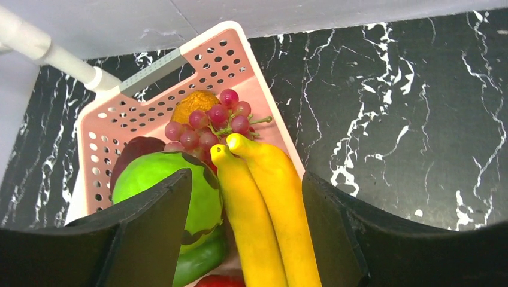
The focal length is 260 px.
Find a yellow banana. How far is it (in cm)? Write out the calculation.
Position in the image: (244, 203)
Opposite edges: (229, 221), (267, 211)
Size in pixels = sqrt((267 - 229)^2 + (221 - 211)^2) = 39 px
Physical size: about 3.0 cm
Distance = focal length * physical size / size in pixels = 260 * 3.0 / 39 = 20.0 cm
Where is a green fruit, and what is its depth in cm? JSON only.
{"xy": [157, 164], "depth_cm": 17.6}
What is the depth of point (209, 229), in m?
0.18
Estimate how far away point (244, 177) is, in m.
0.20
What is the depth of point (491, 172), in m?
0.21
